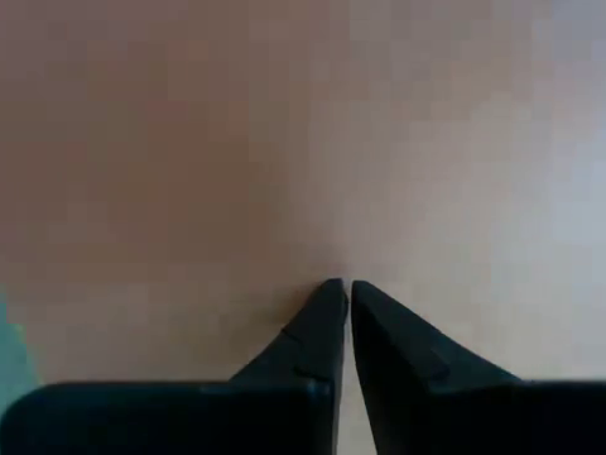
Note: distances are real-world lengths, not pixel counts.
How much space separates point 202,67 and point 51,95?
0.033 metres

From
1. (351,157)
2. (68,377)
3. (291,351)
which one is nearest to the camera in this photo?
(291,351)

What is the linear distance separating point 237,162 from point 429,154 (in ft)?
0.200

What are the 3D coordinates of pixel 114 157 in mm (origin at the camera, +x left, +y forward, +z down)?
(42, 92, -16)

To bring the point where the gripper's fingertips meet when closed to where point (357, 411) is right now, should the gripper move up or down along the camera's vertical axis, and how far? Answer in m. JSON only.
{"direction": "down", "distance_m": 0.036}

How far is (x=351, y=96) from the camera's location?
0.386 feet

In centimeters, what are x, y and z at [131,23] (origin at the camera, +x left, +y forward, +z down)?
(3.8, 9.2, -4.6)

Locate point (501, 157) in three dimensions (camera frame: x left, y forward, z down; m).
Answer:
(-0.066, 0.134, -0.023)

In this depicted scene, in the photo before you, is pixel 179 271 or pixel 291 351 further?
pixel 179 271

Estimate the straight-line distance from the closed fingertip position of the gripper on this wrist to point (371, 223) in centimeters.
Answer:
2.7

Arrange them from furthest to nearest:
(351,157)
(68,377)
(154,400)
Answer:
(351,157)
(68,377)
(154,400)

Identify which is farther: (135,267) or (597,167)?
(597,167)

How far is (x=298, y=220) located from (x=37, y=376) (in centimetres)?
7.0

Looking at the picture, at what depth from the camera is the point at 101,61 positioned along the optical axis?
9.0cm

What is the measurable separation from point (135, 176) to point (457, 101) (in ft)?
0.319

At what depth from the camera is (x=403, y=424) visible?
65mm

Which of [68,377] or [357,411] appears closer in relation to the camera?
[68,377]

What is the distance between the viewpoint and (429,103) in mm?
125

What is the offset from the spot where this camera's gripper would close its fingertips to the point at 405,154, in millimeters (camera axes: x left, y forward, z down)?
(-19, 16, -42)

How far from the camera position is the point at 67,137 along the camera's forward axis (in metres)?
0.088

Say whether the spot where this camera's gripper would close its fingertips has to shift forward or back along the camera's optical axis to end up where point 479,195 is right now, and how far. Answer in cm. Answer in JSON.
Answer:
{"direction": "forward", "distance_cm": 2.5}

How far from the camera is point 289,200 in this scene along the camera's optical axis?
0.112m

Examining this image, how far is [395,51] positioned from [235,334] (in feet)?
0.304

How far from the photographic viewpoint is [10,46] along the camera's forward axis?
0.271ft

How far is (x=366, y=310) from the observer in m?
0.085

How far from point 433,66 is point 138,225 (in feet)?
0.316

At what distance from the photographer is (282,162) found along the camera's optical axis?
0.110 metres
